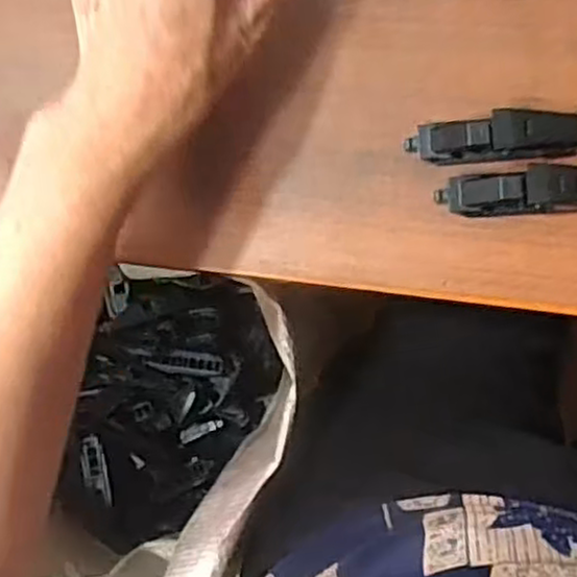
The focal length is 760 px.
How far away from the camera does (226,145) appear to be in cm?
37.0

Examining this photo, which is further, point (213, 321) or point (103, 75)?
point (213, 321)

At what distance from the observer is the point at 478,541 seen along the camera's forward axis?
1.223 ft

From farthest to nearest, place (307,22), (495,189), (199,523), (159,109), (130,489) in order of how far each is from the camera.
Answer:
(130,489)
(199,523)
(307,22)
(495,189)
(159,109)

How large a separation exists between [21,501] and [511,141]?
0.811 feet

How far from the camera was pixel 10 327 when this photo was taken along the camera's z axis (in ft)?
0.927

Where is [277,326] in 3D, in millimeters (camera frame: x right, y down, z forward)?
(-6, 22, 451)

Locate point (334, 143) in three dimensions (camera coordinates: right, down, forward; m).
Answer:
(0.022, -0.069, 0.363)

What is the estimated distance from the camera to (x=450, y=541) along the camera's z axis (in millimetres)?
380

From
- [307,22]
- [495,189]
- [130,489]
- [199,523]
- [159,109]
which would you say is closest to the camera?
[159,109]

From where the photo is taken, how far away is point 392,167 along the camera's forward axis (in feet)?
1.171

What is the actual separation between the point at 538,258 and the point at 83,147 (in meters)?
0.201

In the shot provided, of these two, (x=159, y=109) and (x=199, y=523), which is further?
(x=199, y=523)

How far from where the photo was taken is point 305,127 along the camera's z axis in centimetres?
36.6

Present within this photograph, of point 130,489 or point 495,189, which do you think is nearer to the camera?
point 495,189

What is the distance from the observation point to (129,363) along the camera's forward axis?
67.8 cm

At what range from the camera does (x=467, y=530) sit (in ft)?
1.258

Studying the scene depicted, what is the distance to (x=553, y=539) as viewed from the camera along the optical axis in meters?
0.368

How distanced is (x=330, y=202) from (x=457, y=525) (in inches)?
7.02

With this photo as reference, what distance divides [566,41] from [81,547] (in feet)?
1.707

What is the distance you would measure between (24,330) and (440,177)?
19.2 centimetres

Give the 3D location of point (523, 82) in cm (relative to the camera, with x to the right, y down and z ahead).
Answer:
(10.9, -9.5, 34.8)

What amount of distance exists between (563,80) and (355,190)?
0.355 ft
